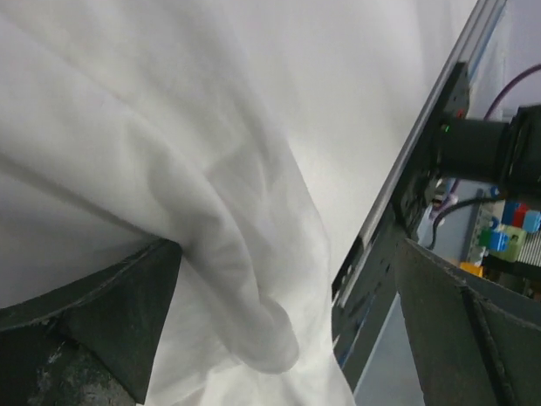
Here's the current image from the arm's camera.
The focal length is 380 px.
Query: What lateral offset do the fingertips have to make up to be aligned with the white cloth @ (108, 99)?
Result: 0.05 meters to the left to line up with the white cloth @ (108, 99).
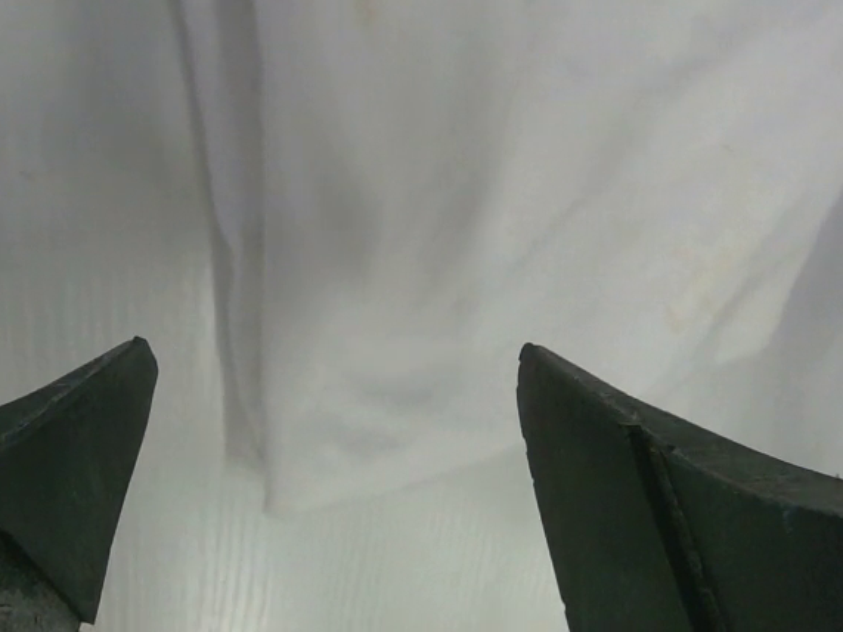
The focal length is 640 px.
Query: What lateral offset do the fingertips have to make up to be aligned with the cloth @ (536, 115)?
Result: 0.07 meters to the right to line up with the cloth @ (536, 115).
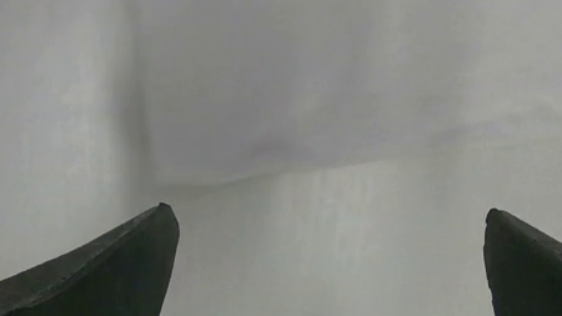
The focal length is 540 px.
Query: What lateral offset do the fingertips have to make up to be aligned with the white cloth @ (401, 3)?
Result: 0.03 meters to the right to line up with the white cloth @ (401, 3).
